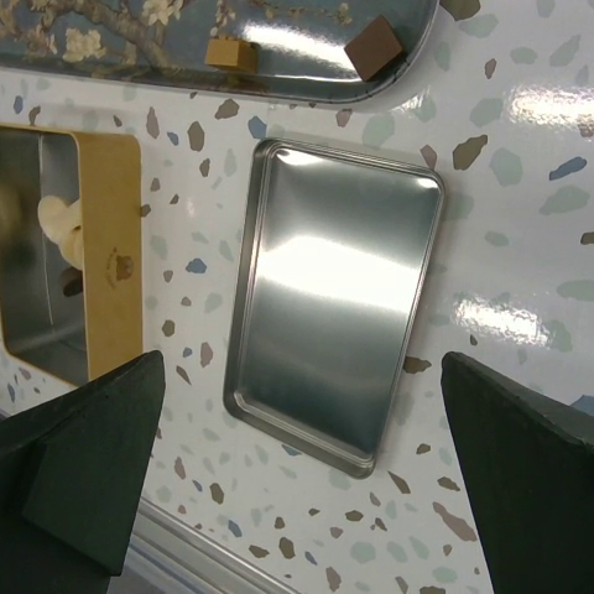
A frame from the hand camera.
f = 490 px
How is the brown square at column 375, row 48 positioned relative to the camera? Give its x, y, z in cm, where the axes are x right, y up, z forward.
(3.3, 12.3, 23.2)
